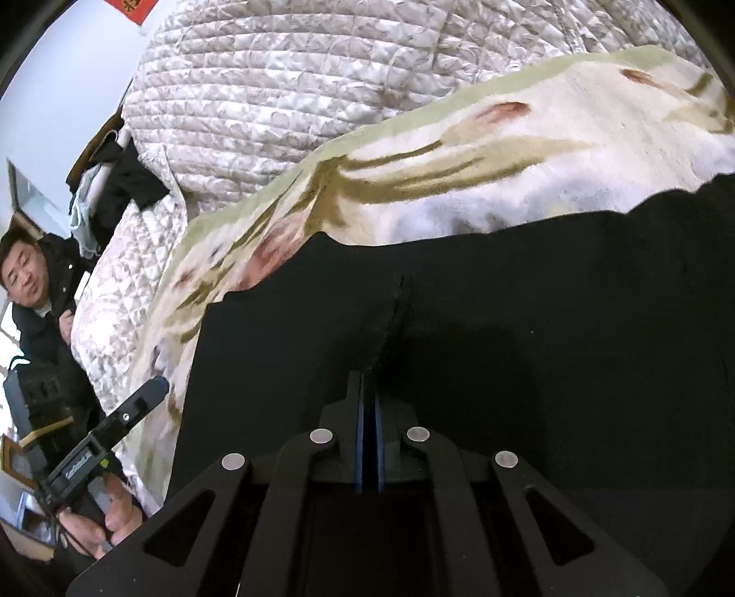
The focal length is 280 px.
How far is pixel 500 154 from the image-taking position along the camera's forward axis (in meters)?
0.164

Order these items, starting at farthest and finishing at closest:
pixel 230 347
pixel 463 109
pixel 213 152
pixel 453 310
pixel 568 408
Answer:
pixel 213 152 → pixel 463 109 → pixel 230 347 → pixel 453 310 → pixel 568 408

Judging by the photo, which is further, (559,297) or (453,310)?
(453,310)

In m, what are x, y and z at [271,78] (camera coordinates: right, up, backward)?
(-0.147, 0.357, -0.313)

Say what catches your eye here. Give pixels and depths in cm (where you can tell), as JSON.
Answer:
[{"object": "pants", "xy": [505, 299], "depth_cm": 10.9}, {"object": "dark jacket", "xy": [63, 265]}]

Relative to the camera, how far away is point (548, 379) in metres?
0.084

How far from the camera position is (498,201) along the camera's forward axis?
145 mm

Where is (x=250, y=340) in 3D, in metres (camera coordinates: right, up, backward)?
(-0.077, -0.022, -0.177)

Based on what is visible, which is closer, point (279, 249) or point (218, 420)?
point (218, 420)

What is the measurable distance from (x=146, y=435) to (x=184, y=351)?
126 millimetres

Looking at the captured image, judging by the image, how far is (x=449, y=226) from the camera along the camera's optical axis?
0.159 metres

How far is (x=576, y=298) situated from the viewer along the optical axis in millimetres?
90

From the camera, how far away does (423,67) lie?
262 mm

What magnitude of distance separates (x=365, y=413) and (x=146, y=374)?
0.396 metres

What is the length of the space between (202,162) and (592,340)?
608mm

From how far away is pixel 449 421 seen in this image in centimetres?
9.7

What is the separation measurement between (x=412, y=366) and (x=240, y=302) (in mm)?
149

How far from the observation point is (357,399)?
0.314 feet
